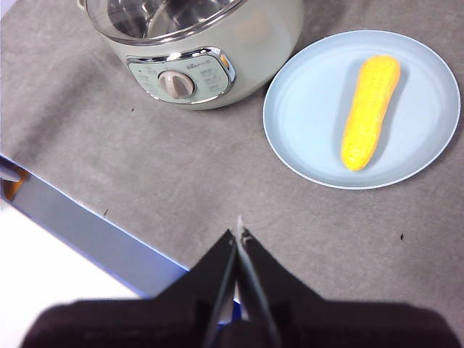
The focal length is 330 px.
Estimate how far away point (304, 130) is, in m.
0.385
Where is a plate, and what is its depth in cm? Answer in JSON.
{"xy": [305, 109], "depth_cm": 39.6}
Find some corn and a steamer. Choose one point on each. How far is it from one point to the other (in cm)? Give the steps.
Corn: at (371, 110), depth ≈ 33.1 cm
Steamer: at (239, 51), depth ≈ 34.8 cm
Gap in the image plane ≈ 14.9 cm
Depth gap = 34.8 - 33.1 = 1.7 cm
Total distance = sqrt(gap in the image plane^2 + depth gap^2) = sqrt(14.9^2 + 1.7^2) = 15.0 cm
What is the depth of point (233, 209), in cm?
37.7
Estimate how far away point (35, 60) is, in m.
0.616
